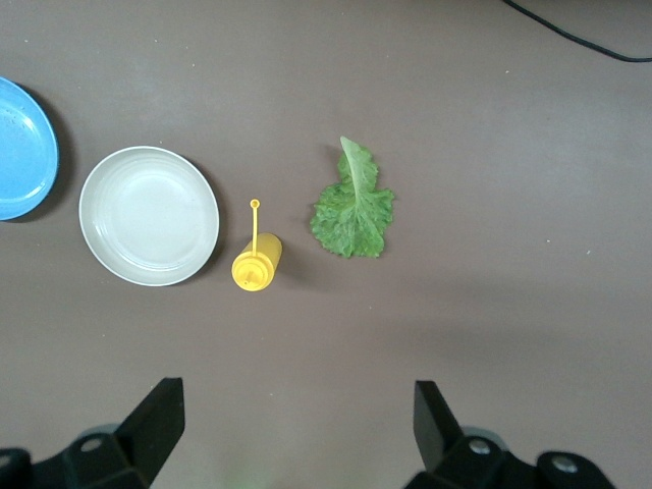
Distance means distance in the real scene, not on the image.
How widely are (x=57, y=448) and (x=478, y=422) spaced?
69.5cm

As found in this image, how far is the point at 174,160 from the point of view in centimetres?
54.7

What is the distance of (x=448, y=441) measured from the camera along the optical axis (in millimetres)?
112

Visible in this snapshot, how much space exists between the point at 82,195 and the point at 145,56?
0.21 m

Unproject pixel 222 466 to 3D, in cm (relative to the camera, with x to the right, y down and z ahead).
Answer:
(-17.8, 36.9, 65.6)

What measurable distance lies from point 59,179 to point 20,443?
445 millimetres

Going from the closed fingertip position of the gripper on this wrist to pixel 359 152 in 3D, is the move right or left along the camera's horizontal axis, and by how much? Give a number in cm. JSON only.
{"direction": "right", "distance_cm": 5.2}

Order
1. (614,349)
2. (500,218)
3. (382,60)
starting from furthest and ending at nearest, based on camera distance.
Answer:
(614,349) > (500,218) > (382,60)

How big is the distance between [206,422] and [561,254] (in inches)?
24.32

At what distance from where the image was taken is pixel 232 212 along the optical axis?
0.58 meters

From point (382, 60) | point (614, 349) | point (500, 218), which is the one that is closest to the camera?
point (382, 60)

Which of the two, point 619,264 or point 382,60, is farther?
point 619,264

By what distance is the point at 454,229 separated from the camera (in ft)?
1.91

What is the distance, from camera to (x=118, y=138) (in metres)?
0.56

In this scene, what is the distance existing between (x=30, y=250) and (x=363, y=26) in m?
0.58

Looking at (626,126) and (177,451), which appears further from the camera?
(177,451)

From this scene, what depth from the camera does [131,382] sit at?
627mm

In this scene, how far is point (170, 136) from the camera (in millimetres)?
557

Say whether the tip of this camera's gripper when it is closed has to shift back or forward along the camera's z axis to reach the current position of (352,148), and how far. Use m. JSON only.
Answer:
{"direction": "forward", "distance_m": 0.359}

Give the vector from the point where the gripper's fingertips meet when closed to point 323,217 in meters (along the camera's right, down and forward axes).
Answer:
(0.004, -0.101, 0.400)

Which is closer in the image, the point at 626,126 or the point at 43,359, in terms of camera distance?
the point at 626,126

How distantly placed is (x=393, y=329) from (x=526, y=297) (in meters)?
0.21

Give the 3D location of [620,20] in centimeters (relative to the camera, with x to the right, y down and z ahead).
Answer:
(39.5, -30.4, 52.9)

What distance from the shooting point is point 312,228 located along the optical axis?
575mm

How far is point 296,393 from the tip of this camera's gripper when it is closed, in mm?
501

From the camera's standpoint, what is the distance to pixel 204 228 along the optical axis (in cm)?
57.3

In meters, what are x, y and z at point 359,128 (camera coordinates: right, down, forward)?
(0.043, -0.165, 0.556)
